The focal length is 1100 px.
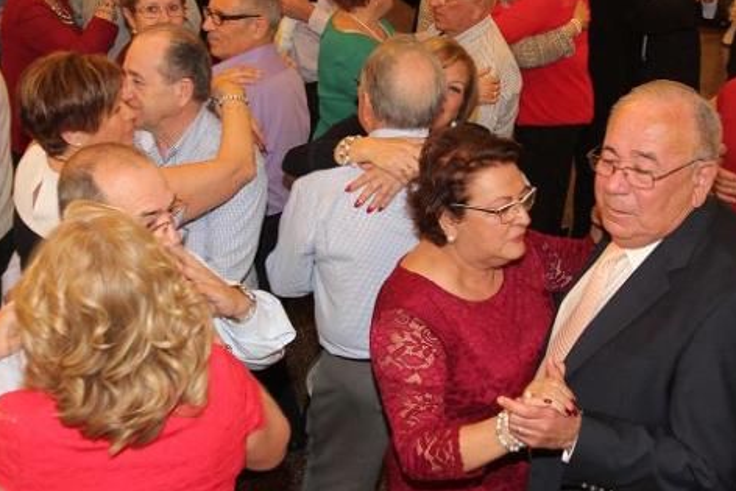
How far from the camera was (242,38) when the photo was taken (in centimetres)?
316

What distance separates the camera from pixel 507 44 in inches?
151

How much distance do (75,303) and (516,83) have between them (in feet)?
7.90

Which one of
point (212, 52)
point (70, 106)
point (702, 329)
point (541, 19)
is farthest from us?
point (541, 19)

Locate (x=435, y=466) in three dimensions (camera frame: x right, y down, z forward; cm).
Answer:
(12, 38, 188)

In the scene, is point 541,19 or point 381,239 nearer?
point 381,239

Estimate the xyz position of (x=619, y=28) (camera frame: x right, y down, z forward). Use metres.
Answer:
(1.02, -0.88, 4.45)

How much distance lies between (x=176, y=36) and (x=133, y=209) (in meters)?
0.84

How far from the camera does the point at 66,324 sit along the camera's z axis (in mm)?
1435

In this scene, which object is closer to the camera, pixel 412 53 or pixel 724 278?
pixel 724 278

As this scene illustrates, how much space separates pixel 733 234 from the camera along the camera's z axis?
6.29 ft

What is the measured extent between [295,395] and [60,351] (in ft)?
7.54

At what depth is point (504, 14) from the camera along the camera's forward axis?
156 inches

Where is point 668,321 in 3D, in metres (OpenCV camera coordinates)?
(0.49, 0.13, 1.82)

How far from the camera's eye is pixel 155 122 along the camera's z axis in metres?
2.63

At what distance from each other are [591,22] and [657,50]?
0.96 feet

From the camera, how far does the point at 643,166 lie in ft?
6.28

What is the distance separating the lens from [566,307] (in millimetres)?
2086

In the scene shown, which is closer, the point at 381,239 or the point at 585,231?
the point at 381,239

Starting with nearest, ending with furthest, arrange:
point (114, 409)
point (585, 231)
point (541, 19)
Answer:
point (114, 409) < point (541, 19) < point (585, 231)

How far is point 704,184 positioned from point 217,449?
3.23 feet

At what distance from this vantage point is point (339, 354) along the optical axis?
2.50 m

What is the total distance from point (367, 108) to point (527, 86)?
1687 millimetres
